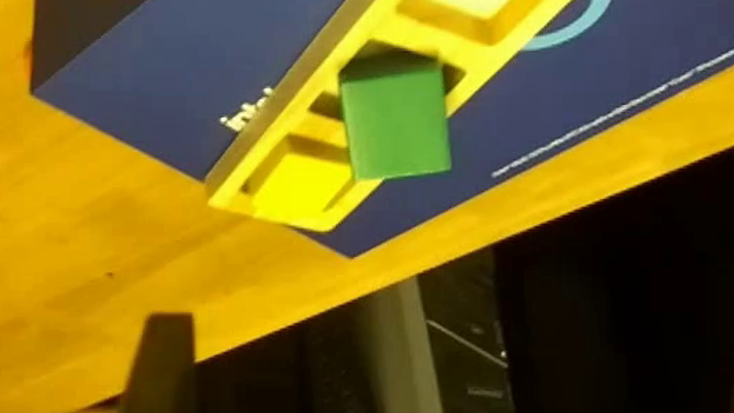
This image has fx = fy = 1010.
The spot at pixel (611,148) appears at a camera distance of twenty-four inches.
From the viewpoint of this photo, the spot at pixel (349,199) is fifteen inches away.
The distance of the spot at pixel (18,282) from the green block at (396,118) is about seventeen inches.
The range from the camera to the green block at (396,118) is thirteen inches.
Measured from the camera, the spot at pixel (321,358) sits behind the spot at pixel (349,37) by thirty-three inches.
